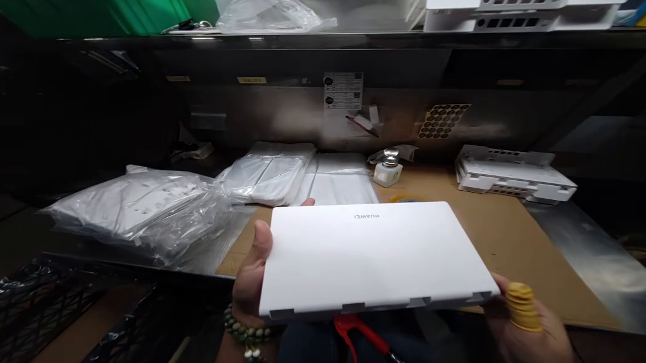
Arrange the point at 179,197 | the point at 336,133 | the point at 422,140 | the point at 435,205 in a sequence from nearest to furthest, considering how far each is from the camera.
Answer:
the point at 435,205
the point at 179,197
the point at 422,140
the point at 336,133

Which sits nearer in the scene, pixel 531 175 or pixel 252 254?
pixel 252 254

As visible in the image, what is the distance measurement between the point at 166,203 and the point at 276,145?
0.40 metres

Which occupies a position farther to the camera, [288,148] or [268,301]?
[288,148]

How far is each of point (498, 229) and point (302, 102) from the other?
79.3cm

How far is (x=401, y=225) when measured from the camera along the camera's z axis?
0.731ft

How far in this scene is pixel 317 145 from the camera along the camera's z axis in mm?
674

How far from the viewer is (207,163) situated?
2.549 feet

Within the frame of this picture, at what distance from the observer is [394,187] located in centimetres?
52.1

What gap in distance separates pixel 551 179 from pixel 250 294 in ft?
2.25

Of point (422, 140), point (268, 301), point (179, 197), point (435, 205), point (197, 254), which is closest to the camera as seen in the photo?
point (268, 301)

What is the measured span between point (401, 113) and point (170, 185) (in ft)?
1.96

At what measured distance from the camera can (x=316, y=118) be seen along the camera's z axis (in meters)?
0.65

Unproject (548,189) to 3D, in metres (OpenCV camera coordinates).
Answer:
(0.542, 0.025, 0.422)

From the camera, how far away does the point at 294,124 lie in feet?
2.22

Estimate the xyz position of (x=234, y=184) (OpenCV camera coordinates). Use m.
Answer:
(-0.223, 0.011, 0.511)

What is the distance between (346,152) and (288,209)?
0.47 meters

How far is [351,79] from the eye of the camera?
461mm

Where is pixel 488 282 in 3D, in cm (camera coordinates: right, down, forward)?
(16.5, 13.4, 17.7)

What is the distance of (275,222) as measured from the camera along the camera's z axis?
0.23 m

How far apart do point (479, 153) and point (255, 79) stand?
66.8 centimetres

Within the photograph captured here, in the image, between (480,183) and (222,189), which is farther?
(480,183)

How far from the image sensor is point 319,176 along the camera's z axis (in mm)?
564
